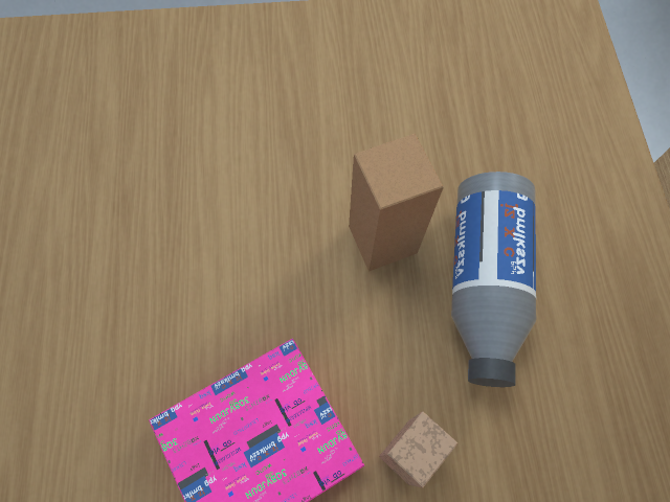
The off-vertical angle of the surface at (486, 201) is 62 degrees.
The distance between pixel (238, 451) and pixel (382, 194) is 185 mm.
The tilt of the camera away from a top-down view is 22 degrees.
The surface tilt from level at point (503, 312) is 26 degrees.
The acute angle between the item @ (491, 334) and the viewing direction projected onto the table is 7 degrees.
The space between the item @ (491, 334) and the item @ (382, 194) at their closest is 23 mm.
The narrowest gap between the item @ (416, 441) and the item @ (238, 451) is 12 mm.
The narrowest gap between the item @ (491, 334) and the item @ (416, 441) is 42 mm.
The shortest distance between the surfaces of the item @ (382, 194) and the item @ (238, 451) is 78 mm.
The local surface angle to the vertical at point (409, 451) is 90 degrees.
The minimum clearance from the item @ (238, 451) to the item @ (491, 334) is 86 mm.
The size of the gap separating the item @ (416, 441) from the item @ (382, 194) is 111 mm.
